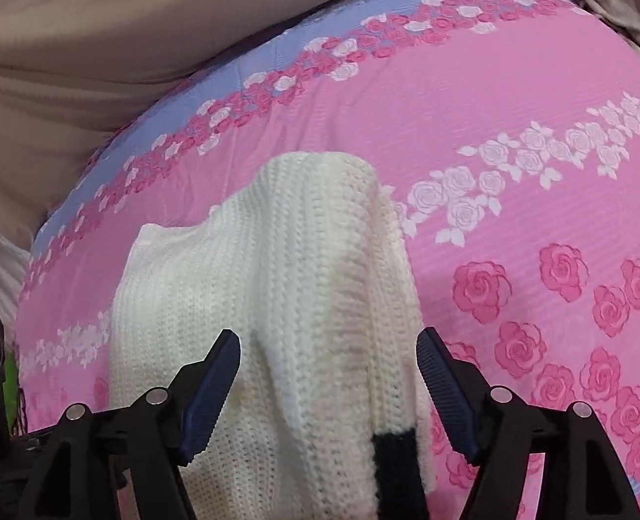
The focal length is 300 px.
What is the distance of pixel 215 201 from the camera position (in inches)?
11.55

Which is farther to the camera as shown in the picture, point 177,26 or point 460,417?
point 177,26

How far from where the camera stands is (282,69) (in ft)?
1.191

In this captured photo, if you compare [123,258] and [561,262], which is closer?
[561,262]

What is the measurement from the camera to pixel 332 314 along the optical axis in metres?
0.114

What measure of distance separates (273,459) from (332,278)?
0.084 metres

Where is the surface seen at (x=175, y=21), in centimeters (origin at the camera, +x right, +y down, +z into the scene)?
(-25.2, -40.8, 36.4)

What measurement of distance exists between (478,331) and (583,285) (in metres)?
0.076

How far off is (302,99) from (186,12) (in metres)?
0.315

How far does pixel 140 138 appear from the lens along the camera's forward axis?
0.489 m

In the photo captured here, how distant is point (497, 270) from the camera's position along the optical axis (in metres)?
0.163

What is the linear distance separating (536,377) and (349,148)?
22.0 centimetres

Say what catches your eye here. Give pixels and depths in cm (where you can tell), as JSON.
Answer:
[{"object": "sweater", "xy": [276, 281], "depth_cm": 12.9}, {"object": "black band", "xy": [398, 478]}]

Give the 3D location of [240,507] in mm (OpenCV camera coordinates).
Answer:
(-40, 121, 110)

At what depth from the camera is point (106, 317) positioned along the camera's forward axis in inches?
12.05

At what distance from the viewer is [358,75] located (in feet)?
0.955

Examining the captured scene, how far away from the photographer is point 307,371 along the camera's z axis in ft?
0.347

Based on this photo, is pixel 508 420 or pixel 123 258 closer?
pixel 508 420
